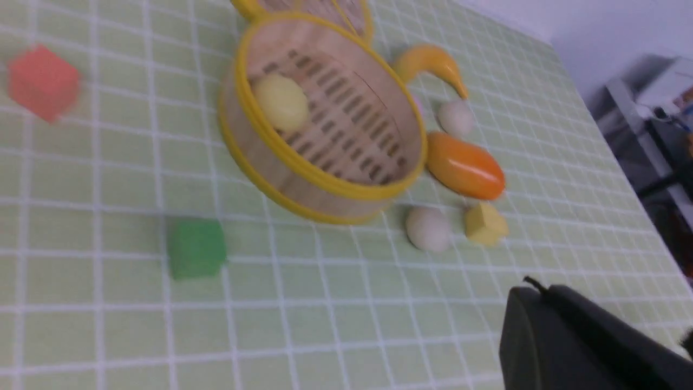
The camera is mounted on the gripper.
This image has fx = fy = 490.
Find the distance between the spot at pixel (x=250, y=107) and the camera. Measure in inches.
18 in
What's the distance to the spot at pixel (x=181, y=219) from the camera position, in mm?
427 mm
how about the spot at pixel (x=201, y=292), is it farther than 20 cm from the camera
yes
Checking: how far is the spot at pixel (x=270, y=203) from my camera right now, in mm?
490 mm
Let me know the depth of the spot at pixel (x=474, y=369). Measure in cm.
52 cm
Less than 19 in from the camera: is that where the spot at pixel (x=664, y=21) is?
no
